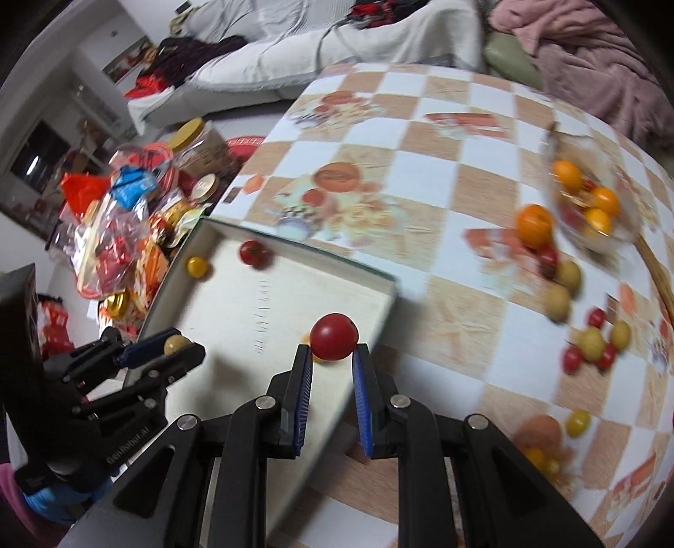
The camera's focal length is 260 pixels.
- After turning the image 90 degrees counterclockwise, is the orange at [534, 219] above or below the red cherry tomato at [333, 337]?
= above
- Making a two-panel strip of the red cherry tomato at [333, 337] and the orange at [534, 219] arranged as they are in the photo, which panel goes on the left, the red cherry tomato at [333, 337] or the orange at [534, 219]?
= the red cherry tomato
